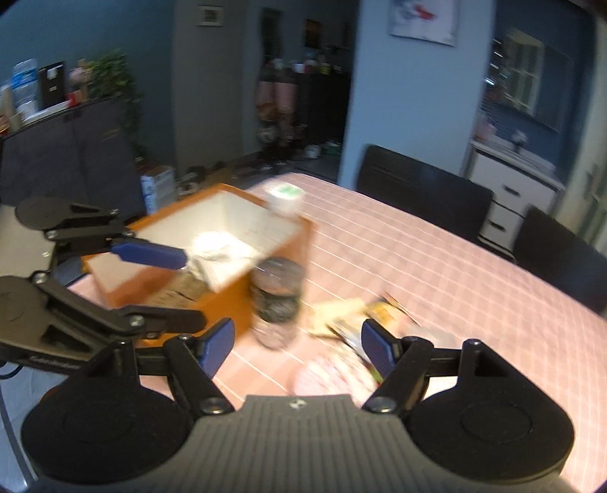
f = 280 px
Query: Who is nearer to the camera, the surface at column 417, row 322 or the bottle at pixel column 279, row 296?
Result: The bottle at pixel column 279, row 296 is nearer.
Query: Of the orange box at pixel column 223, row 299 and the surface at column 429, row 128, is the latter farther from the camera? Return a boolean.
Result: true
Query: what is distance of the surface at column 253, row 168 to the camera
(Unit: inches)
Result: The surface at column 253, row 168 sits about 103.4 in away.
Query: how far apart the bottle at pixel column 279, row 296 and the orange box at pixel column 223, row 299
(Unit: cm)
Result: Roughly 6.3 cm in a straight line.
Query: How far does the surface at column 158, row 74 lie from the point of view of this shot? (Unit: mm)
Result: That's 1622 mm.
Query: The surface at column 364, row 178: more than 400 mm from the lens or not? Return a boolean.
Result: true
